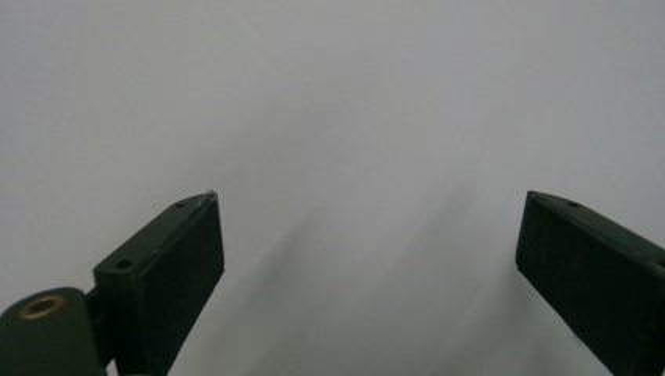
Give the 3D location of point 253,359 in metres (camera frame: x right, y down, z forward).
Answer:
(-0.026, 0.056, 0.110)

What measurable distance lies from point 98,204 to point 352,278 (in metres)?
0.112

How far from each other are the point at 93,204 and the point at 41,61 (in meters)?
0.108

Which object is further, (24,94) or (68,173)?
(24,94)

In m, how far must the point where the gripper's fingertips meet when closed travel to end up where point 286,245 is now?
0.032

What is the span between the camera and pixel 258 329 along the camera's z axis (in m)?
0.114

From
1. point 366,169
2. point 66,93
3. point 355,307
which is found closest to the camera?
point 355,307

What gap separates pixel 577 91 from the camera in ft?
0.443

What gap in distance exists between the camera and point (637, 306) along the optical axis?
62 millimetres

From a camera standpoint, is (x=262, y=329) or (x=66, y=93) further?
(x=66, y=93)

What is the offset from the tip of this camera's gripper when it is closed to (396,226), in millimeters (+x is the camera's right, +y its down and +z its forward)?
(13, 6, 9)

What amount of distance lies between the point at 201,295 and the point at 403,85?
0.378 feet

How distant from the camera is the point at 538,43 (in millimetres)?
148

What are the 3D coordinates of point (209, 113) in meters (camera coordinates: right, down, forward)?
(-0.057, -0.034, 0.156)

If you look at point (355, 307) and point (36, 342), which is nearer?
point (36, 342)

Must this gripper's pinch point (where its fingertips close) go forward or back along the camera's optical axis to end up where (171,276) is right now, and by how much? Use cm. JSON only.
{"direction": "back", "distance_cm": 4.4}

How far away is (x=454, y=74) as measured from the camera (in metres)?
0.147

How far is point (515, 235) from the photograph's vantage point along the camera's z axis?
0.374 ft

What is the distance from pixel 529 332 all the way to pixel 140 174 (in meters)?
0.158

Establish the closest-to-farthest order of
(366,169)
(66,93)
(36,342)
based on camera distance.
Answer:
1. (36,342)
2. (366,169)
3. (66,93)

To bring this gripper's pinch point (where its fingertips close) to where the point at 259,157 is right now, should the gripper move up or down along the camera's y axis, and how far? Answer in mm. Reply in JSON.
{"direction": "up", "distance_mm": 20}

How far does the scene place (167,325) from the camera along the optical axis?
6.8 centimetres

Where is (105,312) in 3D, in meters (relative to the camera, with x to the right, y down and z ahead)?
(-0.041, 0.023, 0.062)

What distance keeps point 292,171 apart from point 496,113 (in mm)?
85

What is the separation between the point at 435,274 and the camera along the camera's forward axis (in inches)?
4.46

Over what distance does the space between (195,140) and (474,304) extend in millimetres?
129

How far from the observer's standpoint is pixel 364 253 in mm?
120
